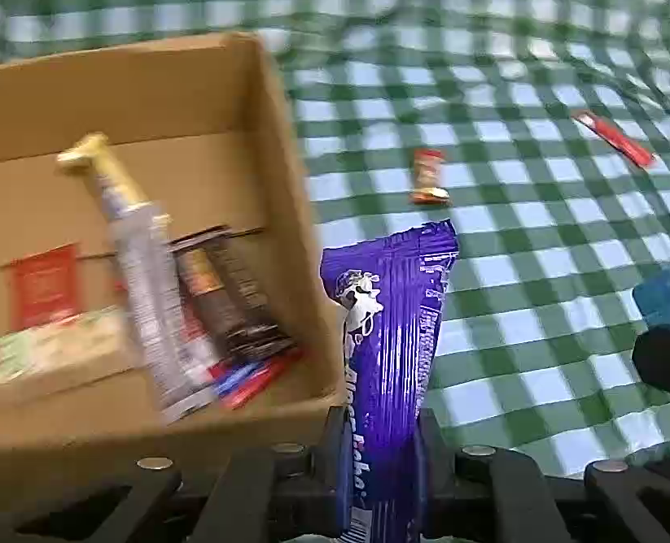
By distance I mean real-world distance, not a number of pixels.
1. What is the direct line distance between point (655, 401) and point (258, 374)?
Approximately 29.5cm.
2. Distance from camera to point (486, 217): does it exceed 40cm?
yes
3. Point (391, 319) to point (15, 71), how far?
Somewhere around 44.8cm.
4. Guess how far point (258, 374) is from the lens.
It's about 38.4cm away.
